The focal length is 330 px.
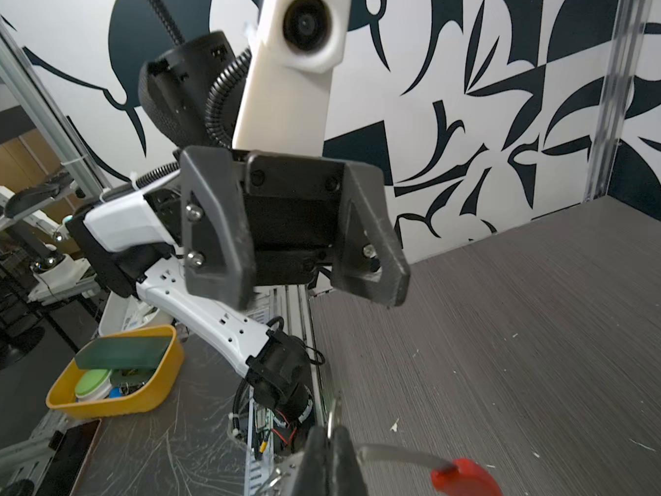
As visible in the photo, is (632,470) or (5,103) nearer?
(632,470)

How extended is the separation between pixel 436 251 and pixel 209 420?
609 millimetres

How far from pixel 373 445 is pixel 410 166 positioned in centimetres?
50.4

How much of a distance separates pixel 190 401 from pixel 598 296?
0.738 metres

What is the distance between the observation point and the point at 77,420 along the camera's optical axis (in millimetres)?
632

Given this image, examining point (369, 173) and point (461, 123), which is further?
point (461, 123)

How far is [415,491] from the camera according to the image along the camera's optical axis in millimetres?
413

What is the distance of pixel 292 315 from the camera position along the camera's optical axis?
714 mm

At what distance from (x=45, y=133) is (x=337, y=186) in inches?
24.14

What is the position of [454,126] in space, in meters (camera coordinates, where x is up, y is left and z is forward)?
(0.233, -0.253, 0.681)

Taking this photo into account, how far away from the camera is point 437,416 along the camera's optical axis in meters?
0.476

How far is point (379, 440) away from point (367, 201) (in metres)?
0.428

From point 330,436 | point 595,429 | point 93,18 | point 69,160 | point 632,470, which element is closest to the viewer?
point 330,436

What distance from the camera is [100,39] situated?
515 mm

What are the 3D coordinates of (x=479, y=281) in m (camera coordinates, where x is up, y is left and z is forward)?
(-0.062, -0.293, 0.652)

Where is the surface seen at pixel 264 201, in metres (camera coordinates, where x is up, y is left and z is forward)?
(0.023, 0.035, 0.173)

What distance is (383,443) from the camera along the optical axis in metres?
0.468

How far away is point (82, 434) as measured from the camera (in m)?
0.604

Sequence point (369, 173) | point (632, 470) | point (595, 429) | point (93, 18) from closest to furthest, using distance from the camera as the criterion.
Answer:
point (369, 173) < point (632, 470) < point (595, 429) < point (93, 18)

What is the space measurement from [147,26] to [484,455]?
75.7cm

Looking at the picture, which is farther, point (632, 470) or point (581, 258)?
point (581, 258)

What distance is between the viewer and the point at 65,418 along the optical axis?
64.3 centimetres

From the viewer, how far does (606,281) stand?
1.889 ft
